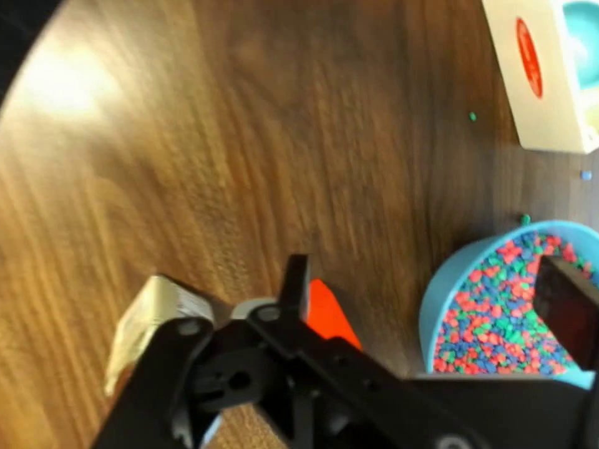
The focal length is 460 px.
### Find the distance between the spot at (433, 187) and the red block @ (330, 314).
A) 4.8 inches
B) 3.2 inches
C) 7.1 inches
A

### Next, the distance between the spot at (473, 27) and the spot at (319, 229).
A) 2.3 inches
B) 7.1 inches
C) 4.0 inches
B

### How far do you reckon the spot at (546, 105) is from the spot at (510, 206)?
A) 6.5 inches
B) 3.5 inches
B

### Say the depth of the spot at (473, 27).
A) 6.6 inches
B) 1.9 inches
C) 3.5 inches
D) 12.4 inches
D

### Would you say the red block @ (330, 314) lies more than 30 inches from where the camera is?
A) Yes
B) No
B

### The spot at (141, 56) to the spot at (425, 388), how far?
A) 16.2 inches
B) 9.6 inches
B

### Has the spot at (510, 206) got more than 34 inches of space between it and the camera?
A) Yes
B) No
B

